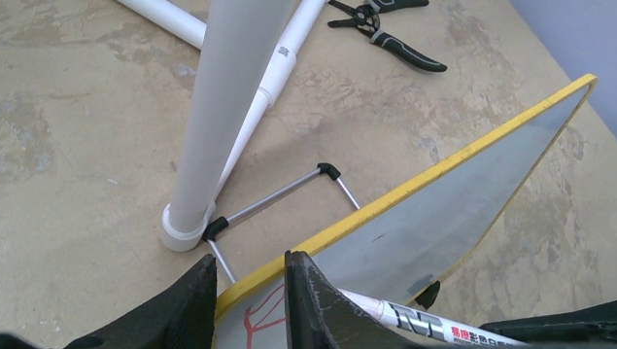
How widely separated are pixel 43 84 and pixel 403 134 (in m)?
0.372

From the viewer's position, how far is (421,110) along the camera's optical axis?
1.719ft

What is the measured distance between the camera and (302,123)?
0.444 metres

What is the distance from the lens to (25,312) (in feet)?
0.916

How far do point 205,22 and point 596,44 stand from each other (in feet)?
2.001

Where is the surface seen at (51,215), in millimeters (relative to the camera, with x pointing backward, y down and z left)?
(-312, 32, 202)

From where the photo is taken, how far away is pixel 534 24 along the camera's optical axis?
0.744 m

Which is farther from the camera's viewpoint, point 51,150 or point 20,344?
point 51,150

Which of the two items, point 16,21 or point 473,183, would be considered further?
point 16,21

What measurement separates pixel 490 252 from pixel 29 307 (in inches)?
17.57

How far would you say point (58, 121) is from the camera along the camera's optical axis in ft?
1.128

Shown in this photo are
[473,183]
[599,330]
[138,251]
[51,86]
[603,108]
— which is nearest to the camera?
[599,330]

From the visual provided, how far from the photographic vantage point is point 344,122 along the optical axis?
1.533 ft

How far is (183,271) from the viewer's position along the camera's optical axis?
0.335 m

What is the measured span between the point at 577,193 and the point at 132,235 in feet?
1.840

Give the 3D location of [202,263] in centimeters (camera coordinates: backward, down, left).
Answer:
(-12.4, 2.7, 3.2)

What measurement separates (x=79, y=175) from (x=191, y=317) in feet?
0.980

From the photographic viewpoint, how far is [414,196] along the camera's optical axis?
197mm

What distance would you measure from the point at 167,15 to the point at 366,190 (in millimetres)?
266

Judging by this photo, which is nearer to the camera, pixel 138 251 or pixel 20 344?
pixel 20 344

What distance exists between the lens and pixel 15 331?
272 mm

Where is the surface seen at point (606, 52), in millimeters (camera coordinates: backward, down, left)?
(-680, -189, -460)

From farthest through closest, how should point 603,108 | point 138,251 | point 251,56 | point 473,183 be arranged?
1. point 603,108
2. point 138,251
3. point 473,183
4. point 251,56
